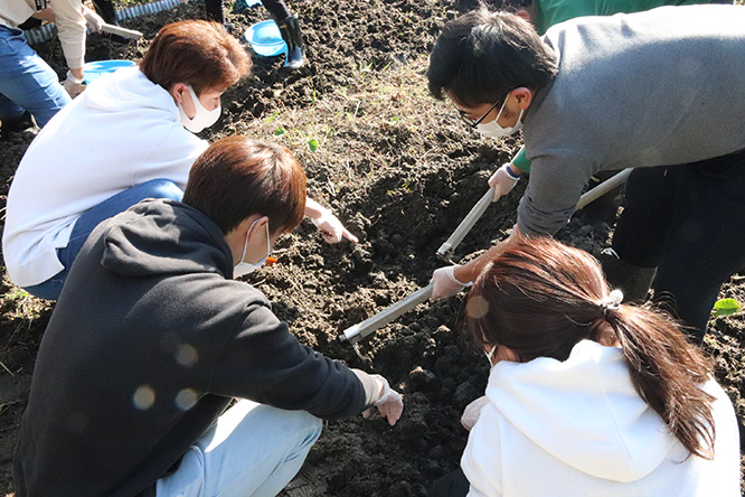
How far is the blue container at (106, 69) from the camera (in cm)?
446.9
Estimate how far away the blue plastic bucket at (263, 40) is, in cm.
493.8
